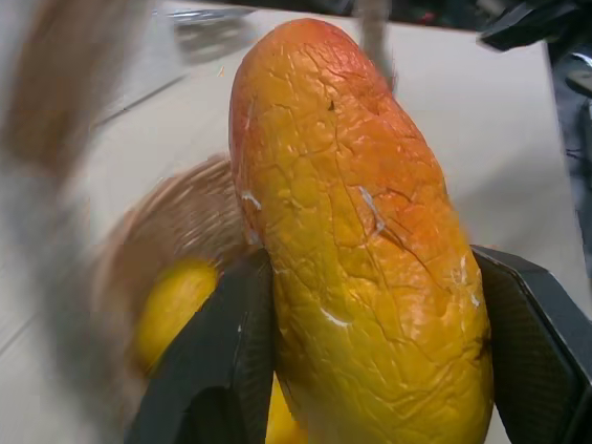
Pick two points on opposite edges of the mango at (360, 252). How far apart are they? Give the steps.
Actual size: about 3.7 cm
Endpoints: (273, 271), (461, 231)
Apparent size = sqrt((461 - 273)^2 + (271 - 231)^2) = 192 px
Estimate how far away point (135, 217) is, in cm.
22.3
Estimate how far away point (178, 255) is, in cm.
26.6
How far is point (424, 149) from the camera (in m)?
0.086
